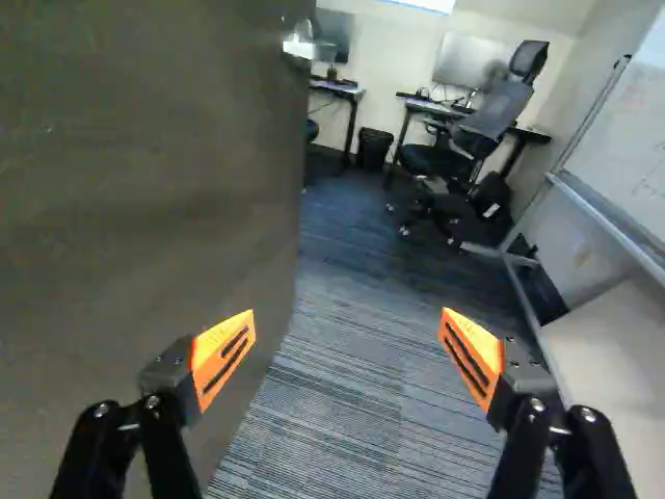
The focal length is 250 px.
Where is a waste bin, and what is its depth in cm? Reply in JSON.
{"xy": [374, 149], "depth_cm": 260.9}
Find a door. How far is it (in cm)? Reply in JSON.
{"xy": [136, 208], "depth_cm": 26.4}
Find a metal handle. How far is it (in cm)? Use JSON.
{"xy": [300, 47], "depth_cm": 43.2}
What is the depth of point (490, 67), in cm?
204.9
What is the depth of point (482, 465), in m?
0.849
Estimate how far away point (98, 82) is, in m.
0.197
